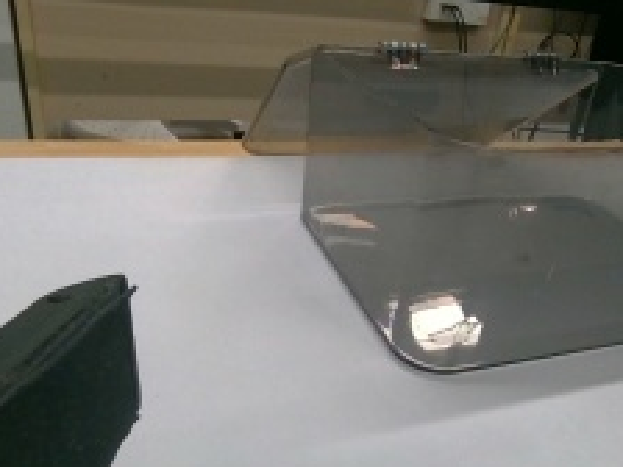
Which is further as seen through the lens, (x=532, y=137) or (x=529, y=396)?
(x=532, y=137)

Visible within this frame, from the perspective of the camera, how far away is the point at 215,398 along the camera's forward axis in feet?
0.73

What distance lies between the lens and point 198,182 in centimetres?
40.0

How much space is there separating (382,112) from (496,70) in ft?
0.56

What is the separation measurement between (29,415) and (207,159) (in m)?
0.38

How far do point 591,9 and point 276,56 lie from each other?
0.73 m

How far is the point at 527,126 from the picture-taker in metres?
0.41

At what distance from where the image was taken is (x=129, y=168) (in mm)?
411

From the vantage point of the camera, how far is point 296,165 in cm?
44.4

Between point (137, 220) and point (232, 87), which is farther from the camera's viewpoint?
point (232, 87)

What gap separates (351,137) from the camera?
27.8 cm

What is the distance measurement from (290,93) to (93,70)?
3.683 feet

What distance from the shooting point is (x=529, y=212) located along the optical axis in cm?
21.5

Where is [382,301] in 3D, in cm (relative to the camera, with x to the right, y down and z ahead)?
(3.1, 2.9, 25.7)

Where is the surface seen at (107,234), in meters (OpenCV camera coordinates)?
(-0.107, 0.001, 0.325)

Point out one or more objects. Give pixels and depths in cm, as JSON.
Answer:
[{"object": "box", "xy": [568, 207], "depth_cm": 22.0}]

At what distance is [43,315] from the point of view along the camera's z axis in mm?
79

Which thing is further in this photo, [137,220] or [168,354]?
[137,220]
